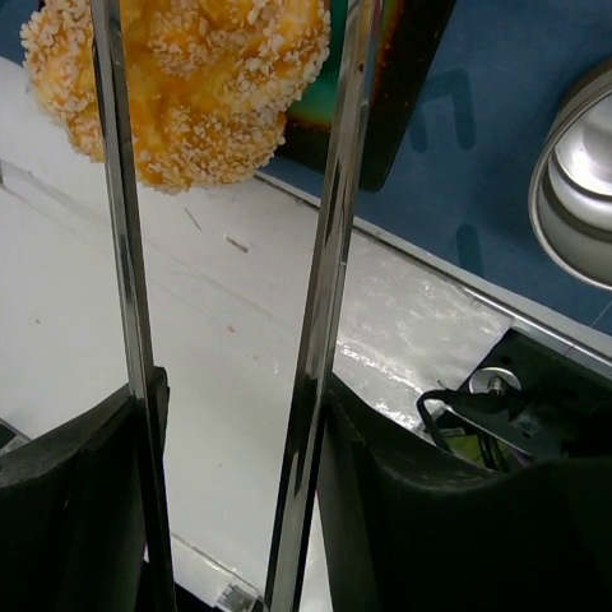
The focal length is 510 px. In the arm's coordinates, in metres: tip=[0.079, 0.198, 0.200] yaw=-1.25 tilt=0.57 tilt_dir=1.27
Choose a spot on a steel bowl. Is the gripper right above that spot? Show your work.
Steel bowl: pixel (607, 179)
Where the gripper would land: (389, 198)
Error right in the picture ≈ 0.097 m
Error up in the picture ≈ 0.023 m
Picture right, in the arm's axes = (cos(yaw), sin(yaw)) = (cos(-1.25), sin(-1.25)) = (0.315, -0.949)
Picture up, in the arm's axes = (-sin(yaw), cos(yaw)) = (0.949, 0.315)
Move = error right × picture right + error up × picture up = 0.097 × (0.315, -0.949) + 0.023 × (0.949, 0.315) = (0.052, -0.085) m
New position = tip + move = (0.079, 0.198) + (0.052, -0.085) = (0.131, 0.113) m
Distance to move = √(0.052² + (-0.085)²) = 0.100 m
Lined up (within 0.02 m)? 0.100 ≥ 0.02, so no
